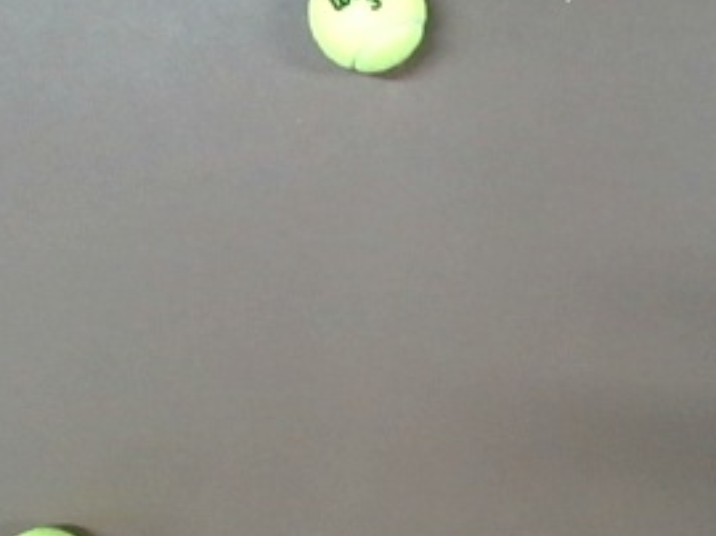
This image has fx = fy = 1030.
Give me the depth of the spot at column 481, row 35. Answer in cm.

63.7 centimeters.

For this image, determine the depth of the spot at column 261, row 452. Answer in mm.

690 millimeters.

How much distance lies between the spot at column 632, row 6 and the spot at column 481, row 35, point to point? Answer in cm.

9.5 centimeters.

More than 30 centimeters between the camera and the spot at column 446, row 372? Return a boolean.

True

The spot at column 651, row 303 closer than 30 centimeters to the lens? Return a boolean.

False

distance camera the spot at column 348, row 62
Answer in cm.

60.8 centimeters.

